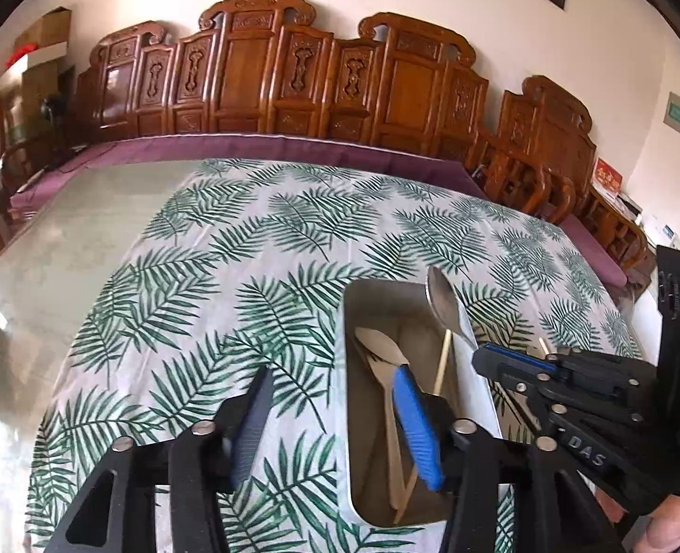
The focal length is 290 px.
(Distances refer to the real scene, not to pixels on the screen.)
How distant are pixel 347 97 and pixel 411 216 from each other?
0.846 meters

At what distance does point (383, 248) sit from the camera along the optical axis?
15.65 inches

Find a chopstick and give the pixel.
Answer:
(443, 363)

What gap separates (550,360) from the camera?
13.5cm

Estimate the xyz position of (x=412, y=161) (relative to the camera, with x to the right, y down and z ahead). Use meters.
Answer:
(0.283, -0.454, 1.044)

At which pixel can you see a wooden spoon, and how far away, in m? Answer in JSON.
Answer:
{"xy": [379, 350], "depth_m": 0.252}

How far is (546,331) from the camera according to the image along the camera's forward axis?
13.33 inches

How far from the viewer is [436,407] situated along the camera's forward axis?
8.9cm

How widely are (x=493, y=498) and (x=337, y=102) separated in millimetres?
1265

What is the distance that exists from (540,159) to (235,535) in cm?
167.7

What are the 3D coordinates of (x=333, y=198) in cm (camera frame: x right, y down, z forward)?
(-1.1, -13.5, 48.5)

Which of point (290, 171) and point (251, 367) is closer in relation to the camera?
point (251, 367)

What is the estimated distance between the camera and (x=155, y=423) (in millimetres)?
181

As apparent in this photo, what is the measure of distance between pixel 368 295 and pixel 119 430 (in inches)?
10.44

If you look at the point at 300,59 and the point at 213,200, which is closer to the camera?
the point at 213,200

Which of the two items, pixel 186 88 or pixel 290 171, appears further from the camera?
pixel 186 88

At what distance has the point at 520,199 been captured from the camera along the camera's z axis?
79.3 centimetres

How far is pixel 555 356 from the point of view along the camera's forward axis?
0.451ft

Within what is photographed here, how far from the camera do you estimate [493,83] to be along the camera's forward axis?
3.259ft
